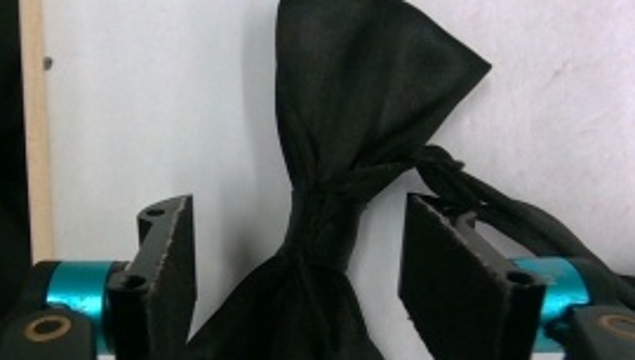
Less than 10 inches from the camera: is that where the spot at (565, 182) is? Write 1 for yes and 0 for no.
1
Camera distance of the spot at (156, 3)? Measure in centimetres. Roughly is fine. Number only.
13
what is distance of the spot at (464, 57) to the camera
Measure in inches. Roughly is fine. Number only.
5
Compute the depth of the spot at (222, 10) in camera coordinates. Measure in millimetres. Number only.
128
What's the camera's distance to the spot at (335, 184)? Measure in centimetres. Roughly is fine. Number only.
11
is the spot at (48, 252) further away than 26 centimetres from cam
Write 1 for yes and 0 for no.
0
